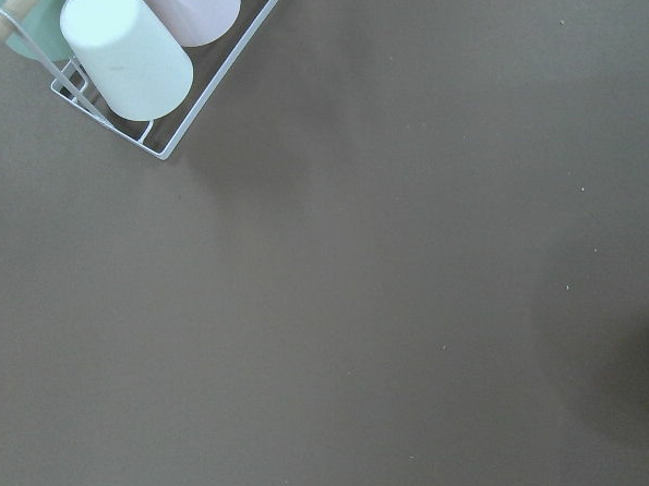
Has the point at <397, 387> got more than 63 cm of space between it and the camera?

no

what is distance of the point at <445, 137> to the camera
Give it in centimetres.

Depth: 49.8 cm.

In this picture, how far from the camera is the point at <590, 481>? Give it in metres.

0.445 m.

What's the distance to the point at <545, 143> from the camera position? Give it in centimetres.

The depth is 49.9 cm.

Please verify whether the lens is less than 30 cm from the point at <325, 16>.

no

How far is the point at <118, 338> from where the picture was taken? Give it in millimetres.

Close to 457 mm.

